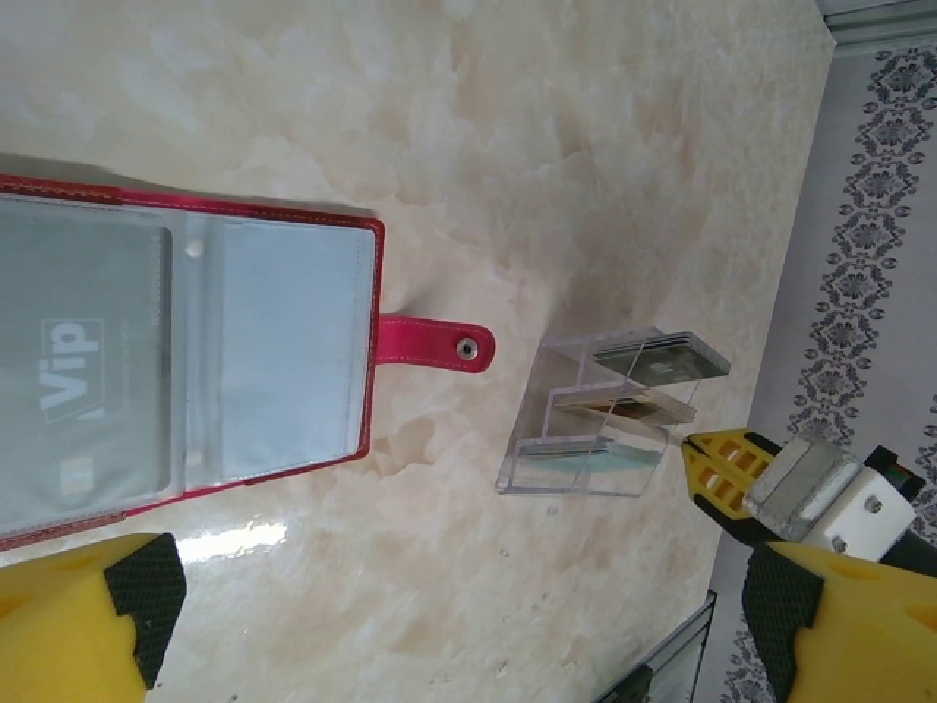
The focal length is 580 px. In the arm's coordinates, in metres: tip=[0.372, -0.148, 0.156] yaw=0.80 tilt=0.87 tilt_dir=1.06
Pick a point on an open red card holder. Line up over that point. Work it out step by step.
Open red card holder: at (278, 352)
Going straight down, the gripper lands at: (145, 393)
Gap right in the image ≈ 0.046 m
Gap up in the image ≈ 0.006 m
Image right, in the arm's axes = (cos(yaw), sin(yaw)) = (cos(0.80), sin(0.80)) = (0.697, 0.717)
Image up, in the arm's axes = (-sin(yaw), cos(yaw)) = (-0.717, 0.697)
Move = gap right * image right + gap up * image up = 0.046 * (0.697, 0.717) + 0.006 * (-0.717, 0.697) = (0.028, 0.037) m
Goal = tip + move = (0.372, -0.148) + (0.028, 0.037) = (0.400, -0.111) m
Distance to move = sqrt(0.028^2 + 0.037^2) = 0.046 m
Lined up before the move (within 0.02 m)? 0.046 >= 0.02, so no
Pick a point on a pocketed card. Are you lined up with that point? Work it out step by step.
Pocketed card: at (72, 368)
Going straight down, the gripper lands at: (145, 393)
Gap right in the image ≈ -0.019 m
Gap up in the image ≈ 0.012 m
Image right, in the arm's axes = (cos(yaw), sin(yaw)) = (cos(0.80), sin(0.80)) = (0.697, 0.717)
Image up, in the arm's axes = (-sin(yaw), cos(yaw)) = (-0.717, 0.697)
Move = gap right * image right + gap up * image up = -0.019 * (0.697, 0.717) + 0.012 * (-0.717, 0.697) = (-0.022, -0.005) m
Goal = tip + move = (0.372, -0.148) + (-0.022, -0.005) = (0.350, -0.153) m
Distance to move = sqrt((-0.022)^2 + (-0.005)^2) = 0.023 m
Lined up (within 0.02 m)? 0.023 >= 0.02, so no
